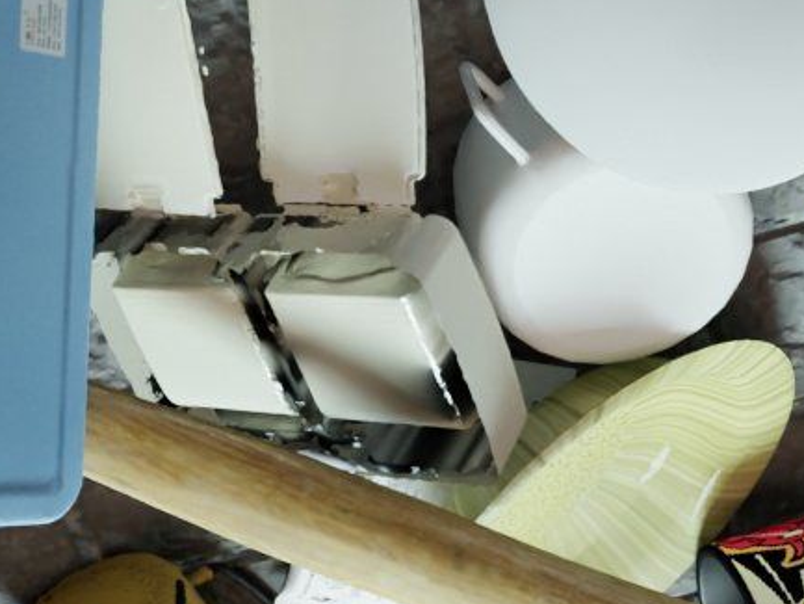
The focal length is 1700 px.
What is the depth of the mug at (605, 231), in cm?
57.5
